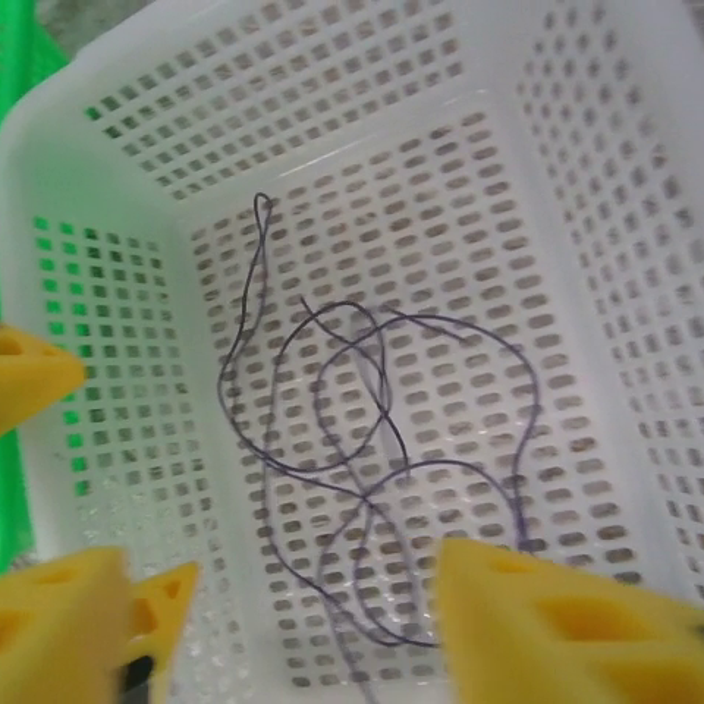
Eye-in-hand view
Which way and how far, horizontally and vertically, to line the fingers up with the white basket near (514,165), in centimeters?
right by 11.3 centimeters, then up by 3.8 centimeters

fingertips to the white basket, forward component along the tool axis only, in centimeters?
about 20.9 centimeters

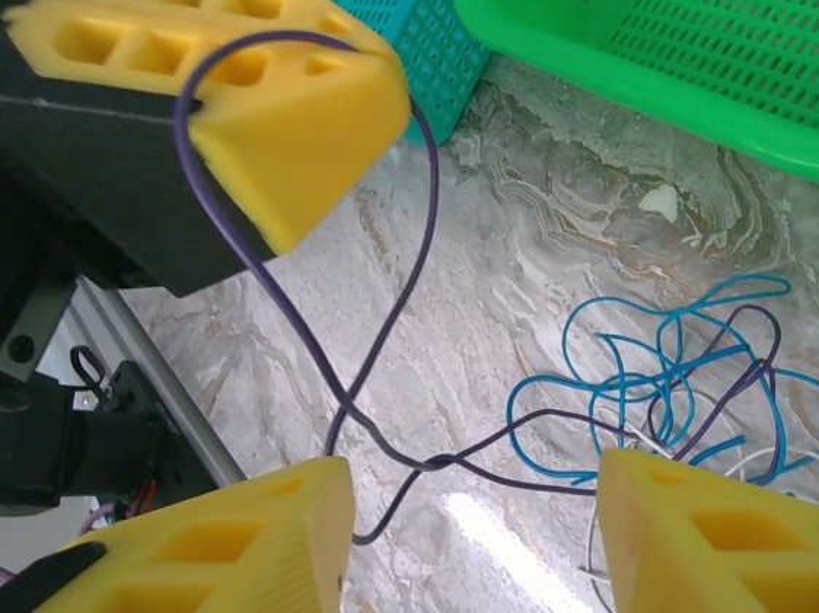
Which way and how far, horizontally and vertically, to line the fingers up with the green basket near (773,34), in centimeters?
right by 15.2 centimeters, then up by 5.6 centimeters

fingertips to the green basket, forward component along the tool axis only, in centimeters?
about 23.4 centimeters

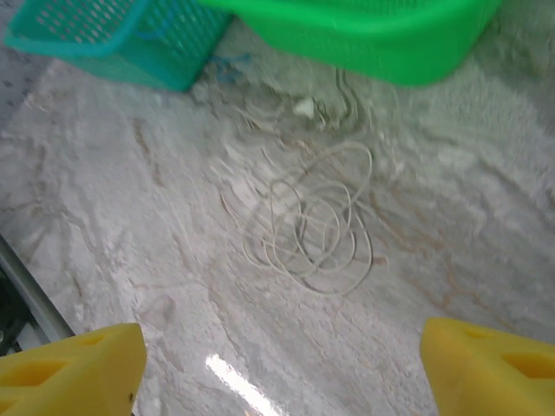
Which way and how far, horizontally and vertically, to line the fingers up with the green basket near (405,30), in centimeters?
right by 6.4 centimeters, then up by 8.1 centimeters

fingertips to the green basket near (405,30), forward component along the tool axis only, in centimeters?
about 12.4 centimeters

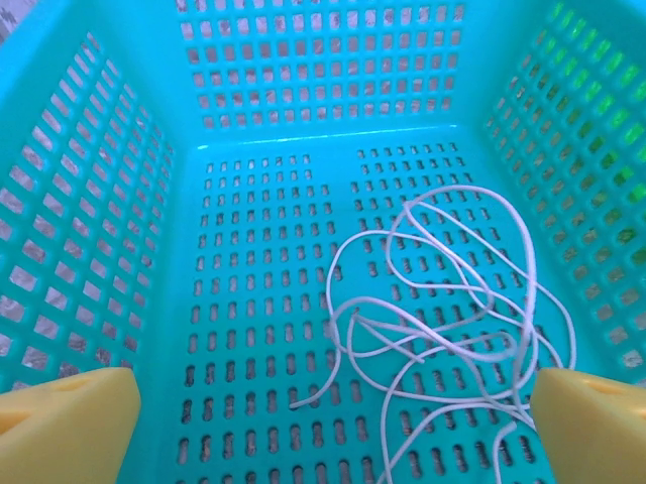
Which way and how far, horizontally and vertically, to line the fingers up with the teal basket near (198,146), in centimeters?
left by 9.2 centimeters, then up by 1.5 centimeters

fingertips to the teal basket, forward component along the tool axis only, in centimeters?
about 20.1 centimeters

